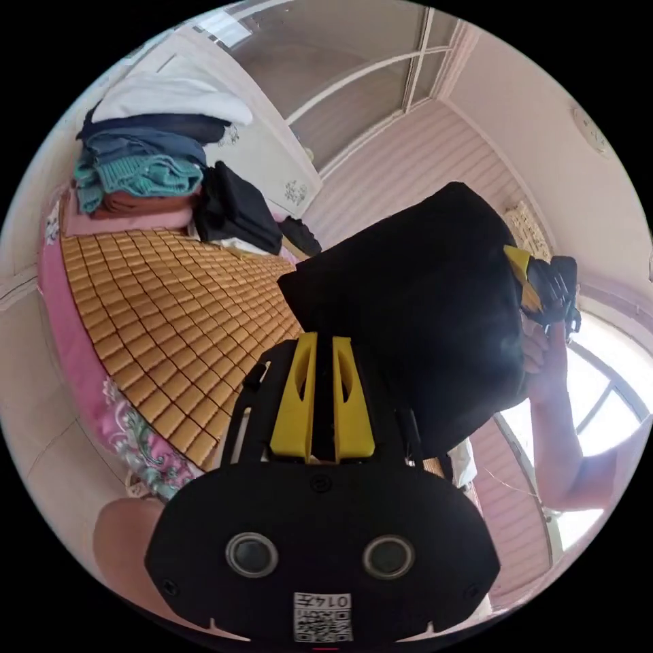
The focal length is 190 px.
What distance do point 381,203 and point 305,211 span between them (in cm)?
90.7

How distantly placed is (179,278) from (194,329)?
0.482ft

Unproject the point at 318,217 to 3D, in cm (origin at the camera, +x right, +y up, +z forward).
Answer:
(-11.5, 138.2, 204.4)

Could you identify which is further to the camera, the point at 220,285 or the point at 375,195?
the point at 375,195

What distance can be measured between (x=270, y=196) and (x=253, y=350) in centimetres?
149.9

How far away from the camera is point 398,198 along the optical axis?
1799mm

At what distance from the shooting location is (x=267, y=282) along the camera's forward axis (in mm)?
657

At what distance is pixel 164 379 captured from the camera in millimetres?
206

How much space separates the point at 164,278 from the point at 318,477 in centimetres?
45.2

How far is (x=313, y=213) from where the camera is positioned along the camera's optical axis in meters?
2.035

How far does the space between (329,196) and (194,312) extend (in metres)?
2.269

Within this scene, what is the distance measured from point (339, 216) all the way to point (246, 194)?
6.048 ft

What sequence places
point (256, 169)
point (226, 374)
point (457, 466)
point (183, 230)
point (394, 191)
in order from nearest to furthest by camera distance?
point (226, 374) < point (183, 230) < point (457, 466) < point (256, 169) < point (394, 191)

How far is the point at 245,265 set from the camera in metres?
0.613

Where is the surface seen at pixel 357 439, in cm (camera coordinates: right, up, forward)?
(1.1, -3.9, 6.4)

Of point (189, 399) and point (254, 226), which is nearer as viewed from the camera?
point (189, 399)

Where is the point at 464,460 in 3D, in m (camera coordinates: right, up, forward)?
(0.692, -0.641, 0.694)

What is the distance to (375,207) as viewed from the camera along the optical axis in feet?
6.222

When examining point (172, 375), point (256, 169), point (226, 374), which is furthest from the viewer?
point (256, 169)

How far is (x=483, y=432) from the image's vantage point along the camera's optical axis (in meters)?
1.597

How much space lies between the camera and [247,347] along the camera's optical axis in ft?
1.255

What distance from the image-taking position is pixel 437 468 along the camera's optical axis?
2.310 feet

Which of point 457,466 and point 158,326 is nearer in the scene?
point 158,326
